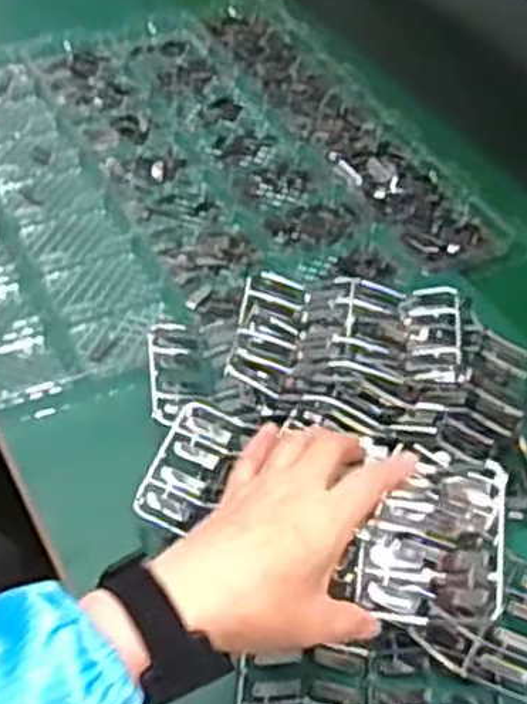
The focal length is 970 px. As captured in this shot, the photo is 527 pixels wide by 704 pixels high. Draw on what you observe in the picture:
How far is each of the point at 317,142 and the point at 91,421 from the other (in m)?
0.40

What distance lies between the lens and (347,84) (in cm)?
101.6

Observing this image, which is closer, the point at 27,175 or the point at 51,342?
the point at 51,342

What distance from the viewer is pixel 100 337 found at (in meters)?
0.74

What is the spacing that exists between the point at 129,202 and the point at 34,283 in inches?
5.21

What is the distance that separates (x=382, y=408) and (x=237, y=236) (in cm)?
26.4

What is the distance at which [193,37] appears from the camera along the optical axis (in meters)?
1.09

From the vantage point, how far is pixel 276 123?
38.14 inches

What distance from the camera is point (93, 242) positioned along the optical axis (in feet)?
2.71

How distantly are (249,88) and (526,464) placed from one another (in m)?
0.54

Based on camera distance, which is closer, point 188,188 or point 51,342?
point 51,342

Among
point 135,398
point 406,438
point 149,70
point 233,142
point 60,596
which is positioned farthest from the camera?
point 149,70

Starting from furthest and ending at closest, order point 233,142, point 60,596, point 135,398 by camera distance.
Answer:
point 233,142, point 135,398, point 60,596

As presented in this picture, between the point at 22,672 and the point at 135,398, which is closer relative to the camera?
the point at 22,672

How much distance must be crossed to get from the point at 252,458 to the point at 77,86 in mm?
626

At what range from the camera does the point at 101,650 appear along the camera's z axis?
0.39m

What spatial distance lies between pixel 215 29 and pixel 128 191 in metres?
0.31

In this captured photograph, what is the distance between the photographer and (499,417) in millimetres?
623

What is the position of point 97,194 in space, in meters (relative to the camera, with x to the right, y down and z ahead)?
(-0.148, -0.139, 0.879)

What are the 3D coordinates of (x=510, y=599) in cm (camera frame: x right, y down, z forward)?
(14.6, 14.5, 55.7)

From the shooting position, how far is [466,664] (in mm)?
531

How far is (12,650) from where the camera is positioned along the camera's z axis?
14.96 inches

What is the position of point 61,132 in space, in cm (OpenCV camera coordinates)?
(-19.4, -20.9, 95.6)
